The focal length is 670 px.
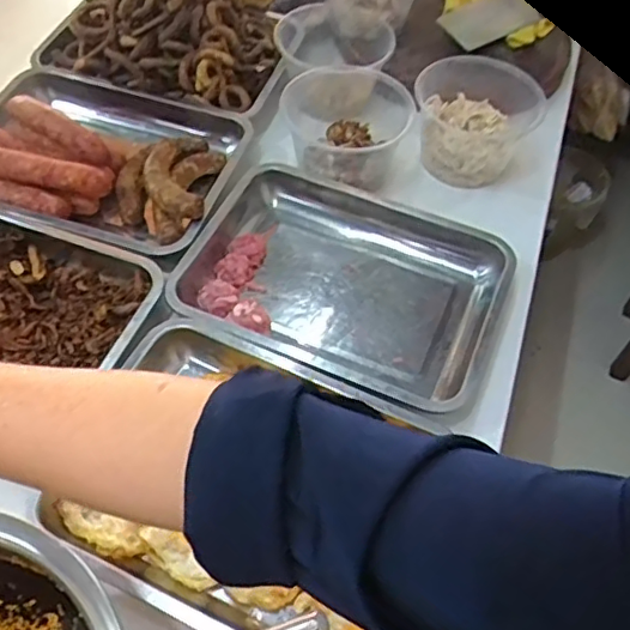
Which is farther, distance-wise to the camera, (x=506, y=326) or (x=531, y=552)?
(x=506, y=326)

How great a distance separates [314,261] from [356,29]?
15.98 inches

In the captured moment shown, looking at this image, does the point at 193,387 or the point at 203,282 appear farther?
the point at 203,282

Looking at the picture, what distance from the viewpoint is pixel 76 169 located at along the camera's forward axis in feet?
2.65

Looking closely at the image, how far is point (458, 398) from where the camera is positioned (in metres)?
0.70

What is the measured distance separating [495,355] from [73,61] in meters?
0.72

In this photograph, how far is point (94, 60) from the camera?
0.96m

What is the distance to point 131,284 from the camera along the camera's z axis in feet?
2.51

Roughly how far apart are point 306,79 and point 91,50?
1.040 feet

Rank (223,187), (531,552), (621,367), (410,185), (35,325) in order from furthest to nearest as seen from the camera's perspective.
(621,367), (410,185), (223,187), (35,325), (531,552)

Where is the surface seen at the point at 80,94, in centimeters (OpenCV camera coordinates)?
(-34.0, -32.1, 97.9)

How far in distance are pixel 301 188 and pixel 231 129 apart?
13.6 cm

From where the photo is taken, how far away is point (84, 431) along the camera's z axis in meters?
0.31

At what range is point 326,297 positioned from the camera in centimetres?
79.4

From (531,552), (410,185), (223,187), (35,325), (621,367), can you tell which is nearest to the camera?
(531,552)

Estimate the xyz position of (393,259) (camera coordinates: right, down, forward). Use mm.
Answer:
(99, -71, 853)

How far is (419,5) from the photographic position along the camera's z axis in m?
1.07

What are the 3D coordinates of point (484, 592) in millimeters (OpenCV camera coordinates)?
(61, 99, 241)

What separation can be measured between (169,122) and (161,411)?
721mm

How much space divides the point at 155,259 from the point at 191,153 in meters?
0.17

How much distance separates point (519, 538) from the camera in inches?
9.40

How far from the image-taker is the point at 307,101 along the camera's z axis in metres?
0.97

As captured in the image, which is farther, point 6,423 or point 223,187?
point 223,187
